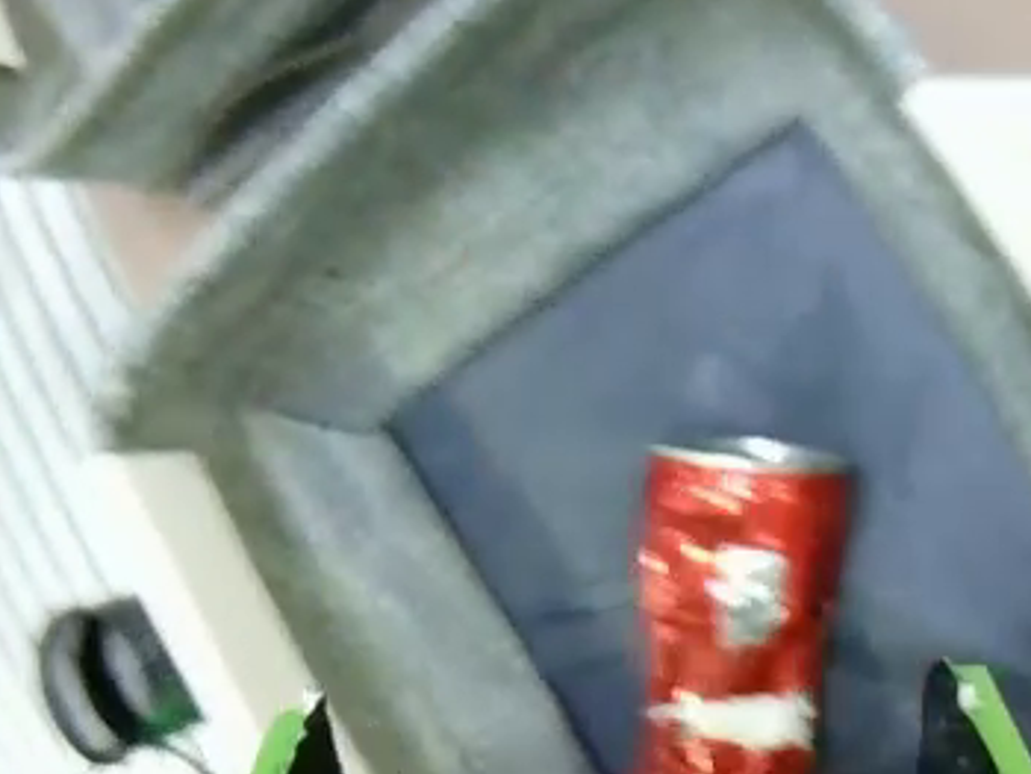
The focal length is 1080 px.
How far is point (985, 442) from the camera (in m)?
0.272
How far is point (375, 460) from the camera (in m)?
0.336
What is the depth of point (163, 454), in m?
0.289
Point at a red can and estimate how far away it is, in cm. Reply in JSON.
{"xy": [737, 651], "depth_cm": 26.1}
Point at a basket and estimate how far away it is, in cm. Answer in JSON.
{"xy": [502, 183], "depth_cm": 28.8}
